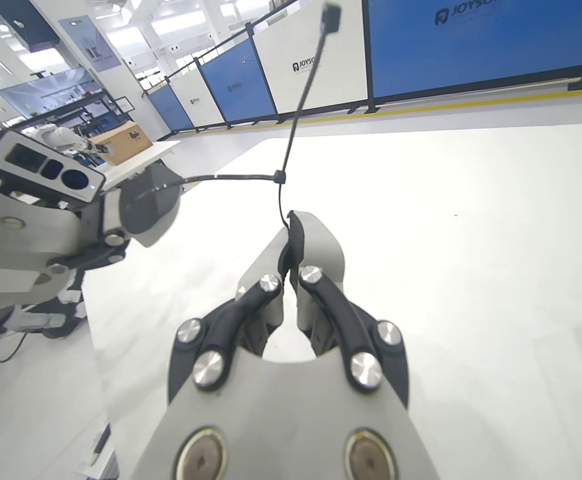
The surface at (374, 225) lies at roughly 0.27 m from the camera.
The segment joining the surface at (134, 93) and the surface at (277, 220) has a length of 5.20 m.
From where the picture was taken, the surface at (448, 352) is about 0.16 m away.
From the lens, the surface at (322, 333) is about 0.08 m away.
Comparing how far the surface at (363, 20) and the surface at (306, 216) are from the camera, the nearer is the surface at (306, 216).
From the lens, the surface at (277, 220) is about 0.33 m away.
As far as I can tell, the surface at (134, 93) is 3.73 m from the camera.
